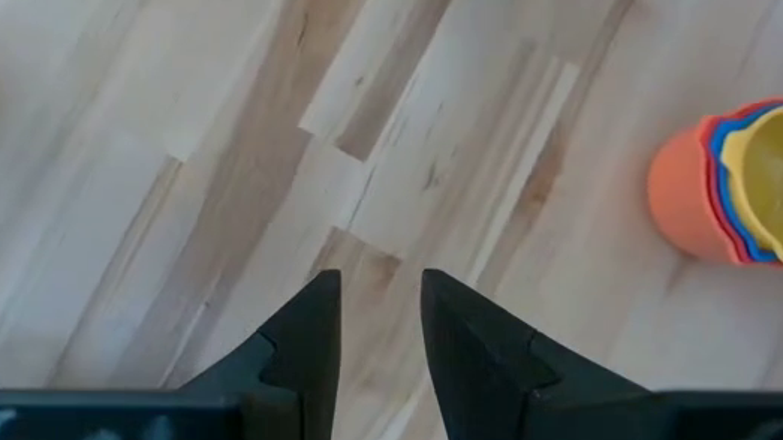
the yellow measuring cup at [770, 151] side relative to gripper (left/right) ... Right
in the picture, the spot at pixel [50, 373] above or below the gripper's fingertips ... Below
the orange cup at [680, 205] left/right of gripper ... Right
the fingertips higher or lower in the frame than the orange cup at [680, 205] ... Lower
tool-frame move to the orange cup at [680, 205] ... Right by 16.9 cm, down by 3.0 cm, forward by 14.6 cm
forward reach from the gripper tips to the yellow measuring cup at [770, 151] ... 15.3 cm
